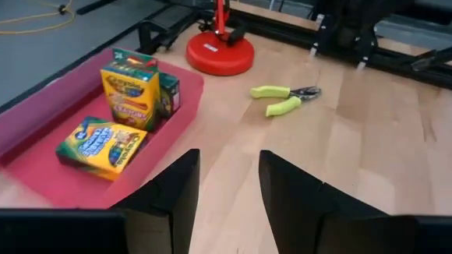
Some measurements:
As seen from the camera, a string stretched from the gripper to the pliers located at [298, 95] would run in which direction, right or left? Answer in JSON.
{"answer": "right"}
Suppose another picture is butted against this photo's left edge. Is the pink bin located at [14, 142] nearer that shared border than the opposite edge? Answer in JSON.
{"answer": "yes"}
